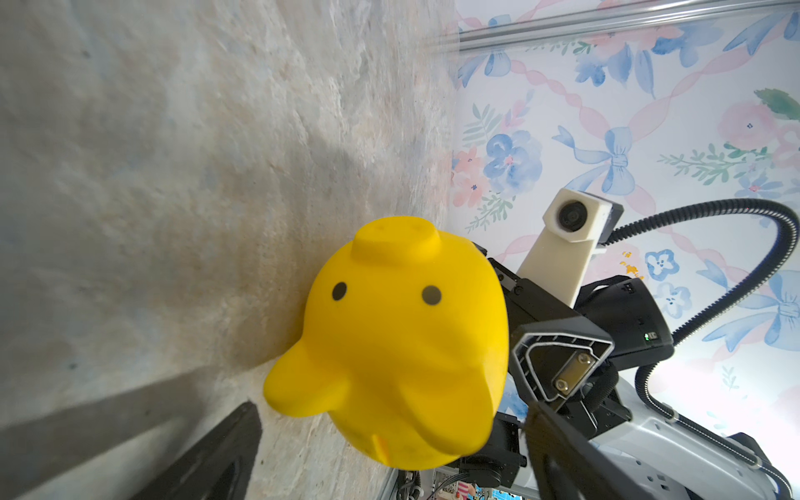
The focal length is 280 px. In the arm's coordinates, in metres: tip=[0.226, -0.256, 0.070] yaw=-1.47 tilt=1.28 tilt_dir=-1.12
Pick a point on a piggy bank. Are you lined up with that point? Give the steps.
Piggy bank: pixel (396, 360)
Where the gripper would land, going straight down: (375, 409)
Offset right in the picture ~ -0.001 m
Offset up in the picture ~ 0.018 m
Picture right, in the arm's axes = (cos(yaw), sin(yaw)) = (cos(-1.47), sin(-1.47)) = (0.101, -0.995)
Picture up, in the arm's axes = (-sin(yaw), cos(yaw)) = (0.995, 0.101)
Move = offset right * picture right + offset up * picture up = -0.001 * (0.101, -0.995) + 0.018 * (0.995, 0.101) = (0.018, 0.003) m
New position = tip + move = (0.226, -0.256) + (0.018, 0.003) = (0.244, -0.253) m
Distance to move = sqrt(0.018**2 + 0.003**2) = 0.018 m
Lined up (within 0.02 m)? 0.018 < 0.02, so yes
